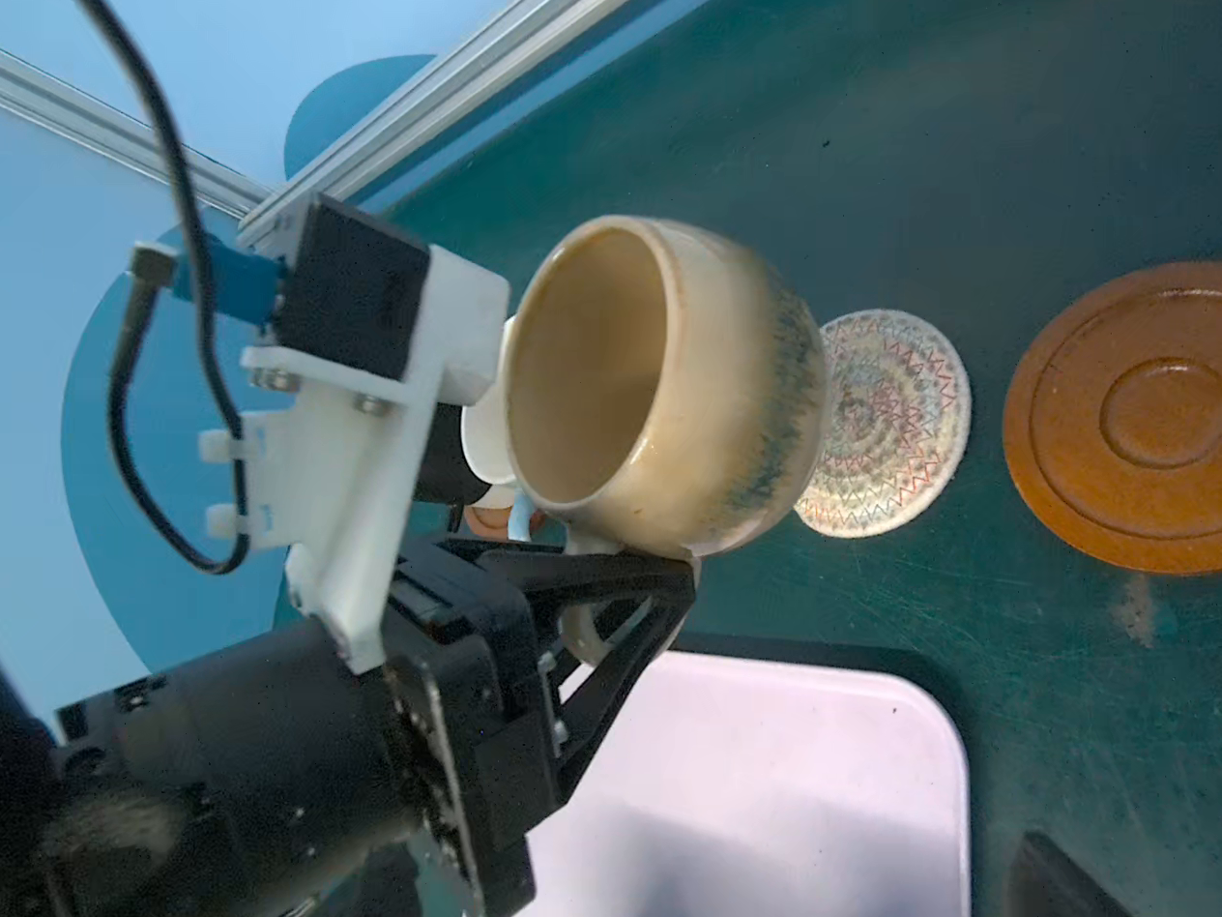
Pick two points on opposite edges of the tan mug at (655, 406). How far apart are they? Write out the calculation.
Actual span ≈ 8.7 cm
Opposite edges: (597, 535), (732, 241)
Span in pixels = sqrt((732 - 597)^2 + (535 - 241)^2) = 324 px
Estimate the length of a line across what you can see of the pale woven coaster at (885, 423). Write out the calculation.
Actual span ≈ 10.2 cm
Opposite edges: (871, 535), (905, 312)
Span in pixels = sqrt((905 - 871)^2 + (535 - 312)^2) = 226 px
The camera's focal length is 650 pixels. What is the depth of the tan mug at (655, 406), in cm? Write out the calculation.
Depth = focal length * actual span / span in pixels = 650 * 8.7 / 324 = 17.5 cm
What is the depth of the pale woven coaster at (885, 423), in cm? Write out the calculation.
Depth = focal length * actual span / span in pixels = 650 * 10.2 / 226 = 29.3 cm
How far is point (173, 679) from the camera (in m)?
0.129
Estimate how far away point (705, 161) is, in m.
0.428
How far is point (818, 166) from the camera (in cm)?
37.1
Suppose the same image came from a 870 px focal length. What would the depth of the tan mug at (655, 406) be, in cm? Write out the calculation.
Depth = focal length * actual span / span in pixels = 870 * 8.7 / 324 = 23.4 cm
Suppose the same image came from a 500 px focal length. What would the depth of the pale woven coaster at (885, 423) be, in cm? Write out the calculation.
Depth = focal length * actual span / span in pixels = 500 * 10.2 / 226 = 22.6 cm
